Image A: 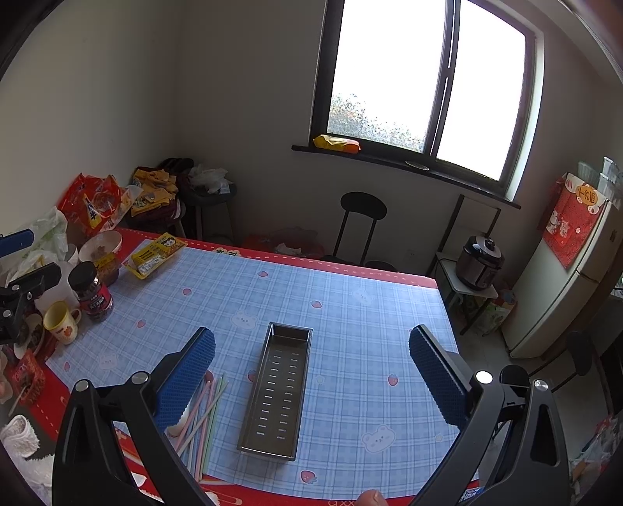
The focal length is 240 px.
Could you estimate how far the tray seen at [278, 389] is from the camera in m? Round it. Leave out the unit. 0.4
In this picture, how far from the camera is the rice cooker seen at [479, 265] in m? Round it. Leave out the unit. 1.1
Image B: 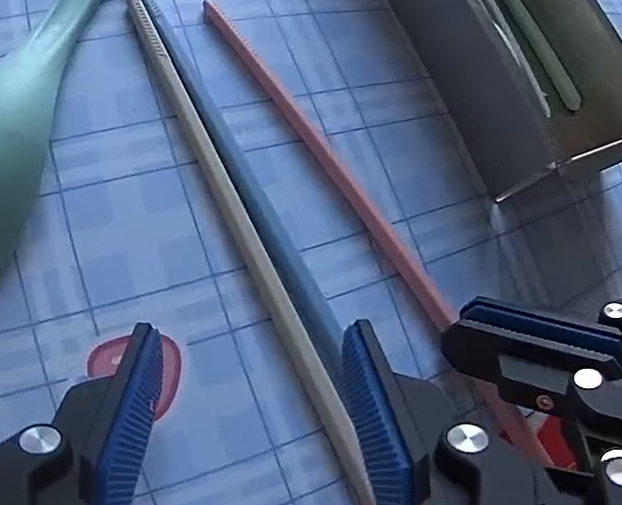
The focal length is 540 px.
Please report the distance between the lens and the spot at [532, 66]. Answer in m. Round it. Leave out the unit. 0.2
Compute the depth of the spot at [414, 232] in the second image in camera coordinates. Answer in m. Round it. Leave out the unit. 0.2
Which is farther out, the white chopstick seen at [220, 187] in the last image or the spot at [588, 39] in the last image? spot at [588, 39] in the last image
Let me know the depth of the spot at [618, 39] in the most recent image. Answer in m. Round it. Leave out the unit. 0.2
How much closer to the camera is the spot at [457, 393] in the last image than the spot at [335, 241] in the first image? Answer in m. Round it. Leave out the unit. 1.4
